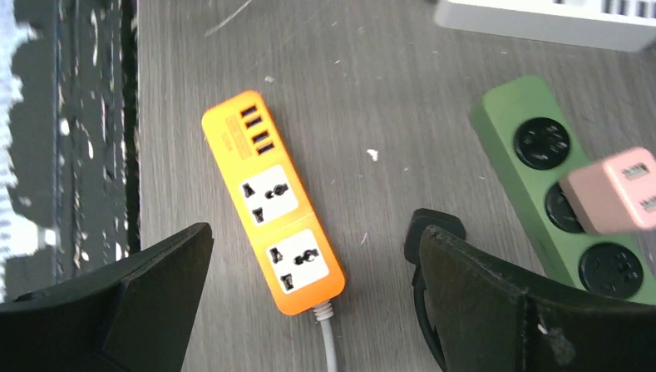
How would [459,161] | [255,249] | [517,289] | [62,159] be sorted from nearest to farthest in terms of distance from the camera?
[517,289], [255,249], [459,161], [62,159]

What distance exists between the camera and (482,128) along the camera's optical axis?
0.262 m

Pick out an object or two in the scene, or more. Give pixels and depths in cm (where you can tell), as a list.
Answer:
- pink plug [628, 189]: 18.6 cm
- black plug [415, 240]
- green strip [516, 175]: 24.2 cm

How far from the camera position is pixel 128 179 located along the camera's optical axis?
0.292m

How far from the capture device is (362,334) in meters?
0.256

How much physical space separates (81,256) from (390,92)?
11.00 inches

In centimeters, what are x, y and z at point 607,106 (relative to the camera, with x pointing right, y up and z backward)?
(20.8, 6.0, -27.0)

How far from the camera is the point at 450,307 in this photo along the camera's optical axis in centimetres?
11.4

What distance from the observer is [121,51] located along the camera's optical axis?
313mm

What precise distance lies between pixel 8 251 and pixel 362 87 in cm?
31.7

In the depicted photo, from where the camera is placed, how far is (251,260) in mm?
271

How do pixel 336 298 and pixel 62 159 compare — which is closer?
pixel 336 298

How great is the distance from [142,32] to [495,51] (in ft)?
0.984

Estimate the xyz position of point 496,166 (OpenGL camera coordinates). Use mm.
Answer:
(123, 14, -263)

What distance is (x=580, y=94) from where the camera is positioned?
0.274 meters

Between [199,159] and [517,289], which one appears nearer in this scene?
[517,289]

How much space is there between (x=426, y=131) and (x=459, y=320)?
194 millimetres

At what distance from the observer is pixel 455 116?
0.278 metres
